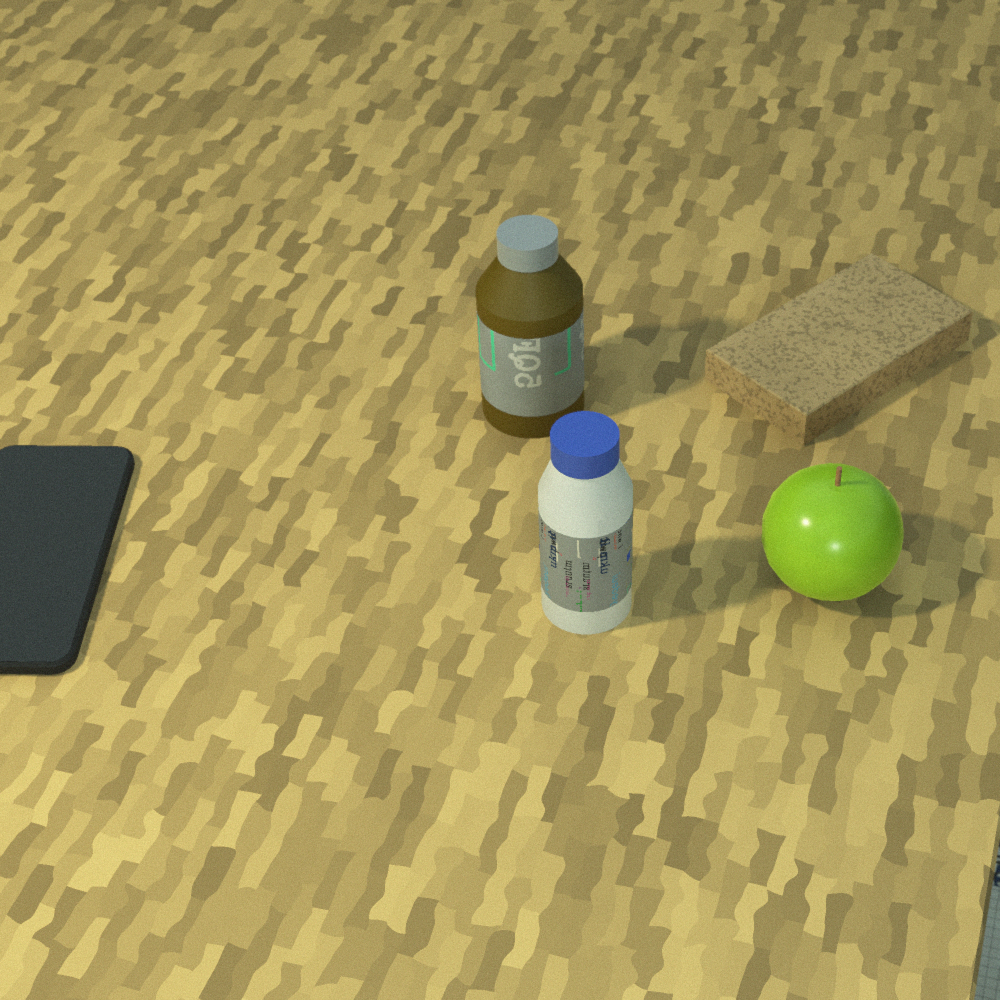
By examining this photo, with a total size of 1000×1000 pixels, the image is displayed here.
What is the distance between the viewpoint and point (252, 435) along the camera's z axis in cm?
96.5

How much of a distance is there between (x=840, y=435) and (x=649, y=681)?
195 millimetres

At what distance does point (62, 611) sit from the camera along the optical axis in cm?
86.6

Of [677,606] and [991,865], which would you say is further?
[677,606]

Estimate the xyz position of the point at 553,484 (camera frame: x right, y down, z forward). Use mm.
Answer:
(23, -7, 806)

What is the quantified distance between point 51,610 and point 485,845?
0.801 ft

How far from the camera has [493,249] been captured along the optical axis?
1078 mm

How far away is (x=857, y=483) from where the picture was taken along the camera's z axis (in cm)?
83.5

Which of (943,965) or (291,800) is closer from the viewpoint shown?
(943,965)

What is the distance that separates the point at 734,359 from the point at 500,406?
125 mm

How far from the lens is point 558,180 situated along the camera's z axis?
112.7cm

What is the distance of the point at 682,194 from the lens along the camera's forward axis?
1111mm

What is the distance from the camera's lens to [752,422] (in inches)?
37.69

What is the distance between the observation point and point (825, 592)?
0.838 m

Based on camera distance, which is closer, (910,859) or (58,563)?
(910,859)

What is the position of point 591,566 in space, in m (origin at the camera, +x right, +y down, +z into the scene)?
(0.041, 0.030, 0.823)

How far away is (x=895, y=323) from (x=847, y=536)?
0.198m
